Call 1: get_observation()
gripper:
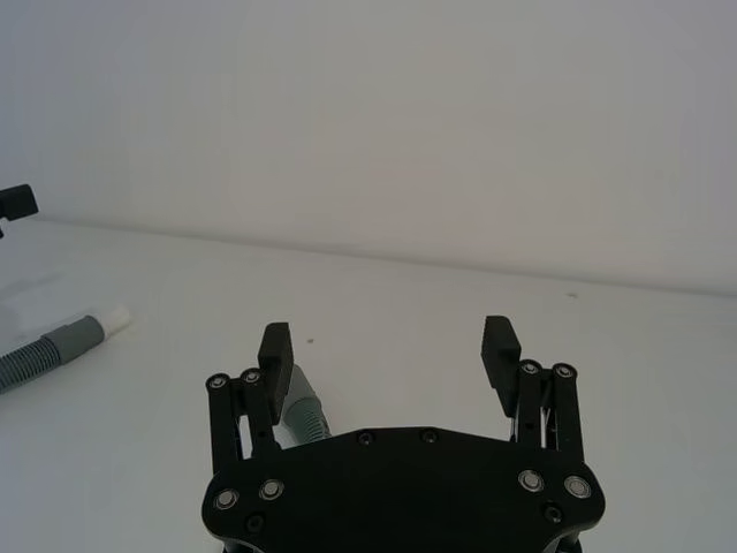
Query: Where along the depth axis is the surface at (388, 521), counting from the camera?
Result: 0.094 m
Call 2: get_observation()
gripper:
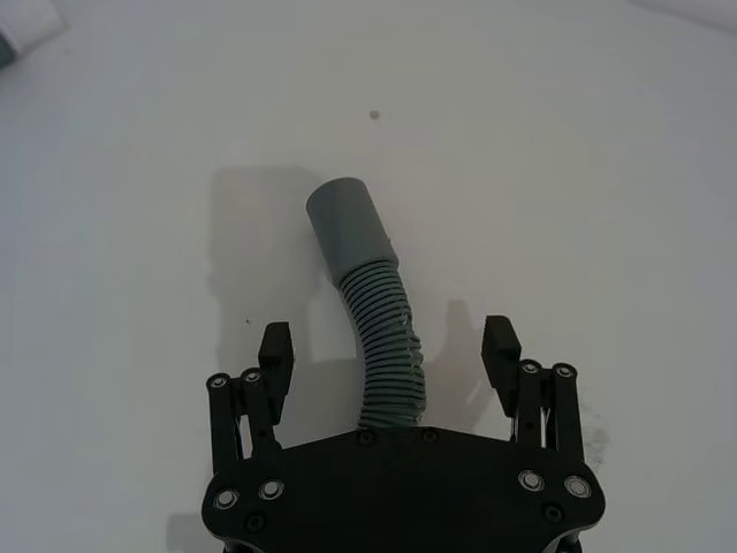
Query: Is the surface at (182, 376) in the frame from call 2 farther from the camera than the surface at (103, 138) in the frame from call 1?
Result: no
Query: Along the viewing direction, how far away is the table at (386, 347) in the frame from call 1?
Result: 0.363 m
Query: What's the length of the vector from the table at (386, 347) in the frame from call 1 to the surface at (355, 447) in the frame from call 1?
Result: 0.253 m
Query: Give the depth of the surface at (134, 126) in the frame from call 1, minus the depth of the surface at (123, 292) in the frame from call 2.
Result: 0.289 m
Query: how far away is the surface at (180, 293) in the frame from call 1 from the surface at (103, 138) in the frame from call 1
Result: 0.207 m
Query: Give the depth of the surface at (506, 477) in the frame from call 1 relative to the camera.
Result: 0.103 m
